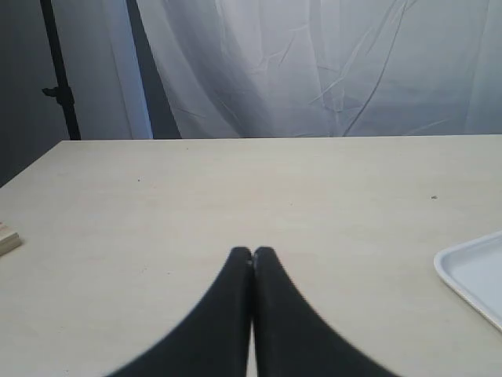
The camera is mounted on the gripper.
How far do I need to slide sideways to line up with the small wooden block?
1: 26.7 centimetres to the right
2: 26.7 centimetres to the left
2
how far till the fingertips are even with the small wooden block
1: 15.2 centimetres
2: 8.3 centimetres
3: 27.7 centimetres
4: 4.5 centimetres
3
